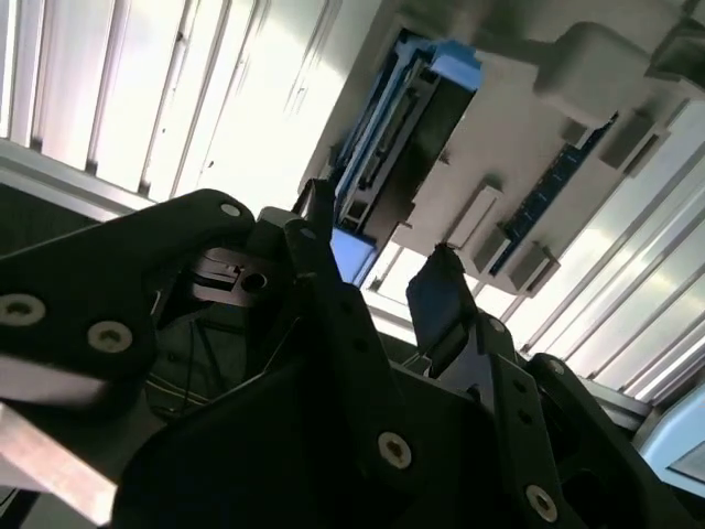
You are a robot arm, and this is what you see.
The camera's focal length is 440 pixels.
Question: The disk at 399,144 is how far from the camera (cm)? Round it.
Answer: 16 centimetres

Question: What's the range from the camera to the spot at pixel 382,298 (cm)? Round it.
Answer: 38 centimetres

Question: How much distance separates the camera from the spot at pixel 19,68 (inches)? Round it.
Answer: 11 inches

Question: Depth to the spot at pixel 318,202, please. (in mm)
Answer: 135 millimetres

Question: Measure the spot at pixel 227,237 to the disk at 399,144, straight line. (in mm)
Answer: 85 millimetres

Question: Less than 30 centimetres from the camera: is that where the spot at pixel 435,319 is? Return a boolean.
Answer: true

